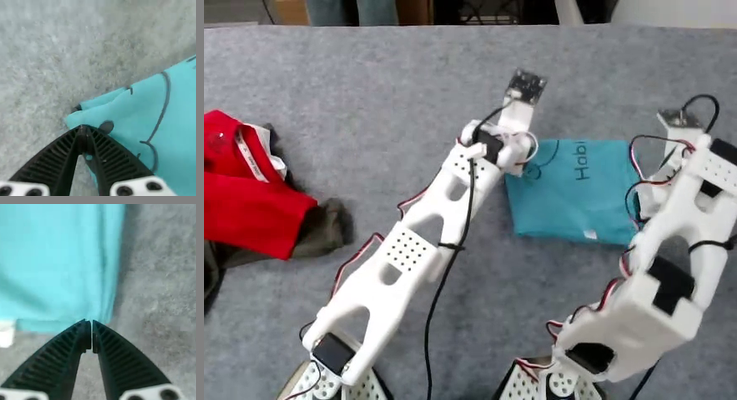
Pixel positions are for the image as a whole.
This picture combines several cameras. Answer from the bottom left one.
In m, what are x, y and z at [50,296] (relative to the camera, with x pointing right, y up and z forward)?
(-0.036, 0.004, 0.159)

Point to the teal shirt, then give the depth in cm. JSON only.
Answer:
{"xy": [35, 259], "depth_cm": 14.7}

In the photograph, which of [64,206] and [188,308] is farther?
[188,308]

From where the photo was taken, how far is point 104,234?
13.6 cm

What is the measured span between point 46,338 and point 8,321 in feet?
0.114

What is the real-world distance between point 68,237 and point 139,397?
0.104m

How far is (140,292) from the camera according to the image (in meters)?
0.162

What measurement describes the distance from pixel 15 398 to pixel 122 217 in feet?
0.380

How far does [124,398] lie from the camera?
0.244 ft

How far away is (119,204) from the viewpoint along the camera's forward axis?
0.129 metres

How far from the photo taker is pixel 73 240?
138 mm

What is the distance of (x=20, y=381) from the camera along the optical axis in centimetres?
8.5

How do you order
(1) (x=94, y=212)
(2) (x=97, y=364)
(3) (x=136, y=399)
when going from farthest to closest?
1. (2) (x=97, y=364)
2. (1) (x=94, y=212)
3. (3) (x=136, y=399)

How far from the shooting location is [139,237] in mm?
144

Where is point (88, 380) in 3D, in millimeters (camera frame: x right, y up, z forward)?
(-9, -75, 204)

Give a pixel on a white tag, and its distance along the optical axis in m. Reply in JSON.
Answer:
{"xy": [1, 332], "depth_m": 0.173}

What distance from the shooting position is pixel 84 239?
0.137 m

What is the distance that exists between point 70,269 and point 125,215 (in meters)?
0.051

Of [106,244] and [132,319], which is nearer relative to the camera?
[106,244]
